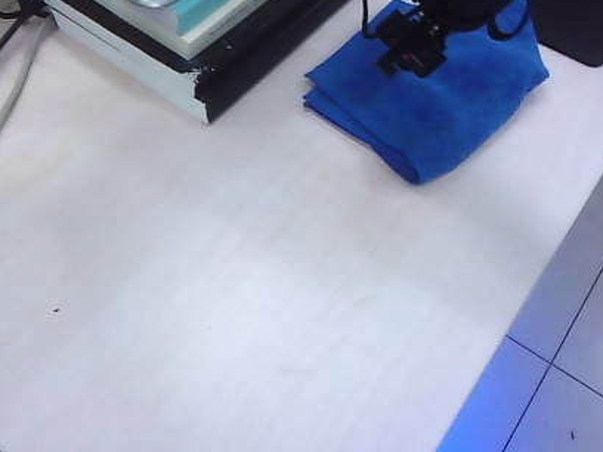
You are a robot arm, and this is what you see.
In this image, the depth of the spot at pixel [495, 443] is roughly 1260 mm.
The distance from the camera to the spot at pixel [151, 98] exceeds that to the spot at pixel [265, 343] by 127 mm.
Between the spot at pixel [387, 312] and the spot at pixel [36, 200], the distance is 317 mm.
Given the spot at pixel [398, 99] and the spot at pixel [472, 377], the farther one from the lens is the spot at pixel [398, 99].
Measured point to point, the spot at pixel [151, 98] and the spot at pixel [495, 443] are 941 mm apart.
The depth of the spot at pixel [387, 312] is 548 mm.
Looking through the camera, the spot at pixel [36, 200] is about 576 mm away.
